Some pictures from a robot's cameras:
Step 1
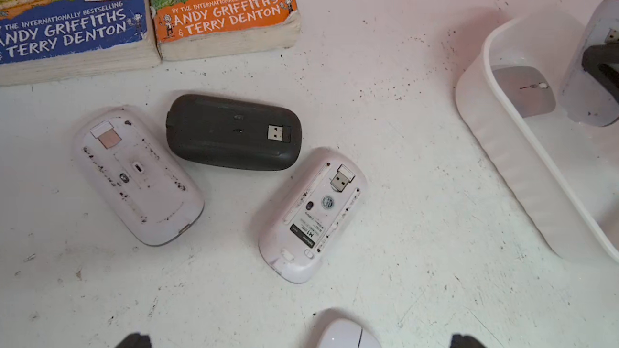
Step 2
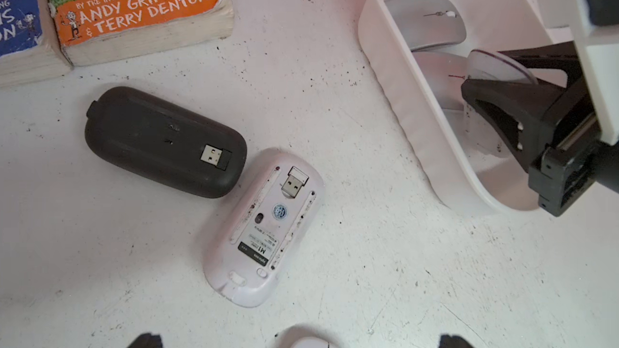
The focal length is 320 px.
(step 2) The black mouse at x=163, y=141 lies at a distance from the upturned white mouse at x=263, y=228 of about 3.7 in.
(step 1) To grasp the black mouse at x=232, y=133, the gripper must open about 2.2 in.
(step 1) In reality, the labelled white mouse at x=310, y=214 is 2.0 in wide.
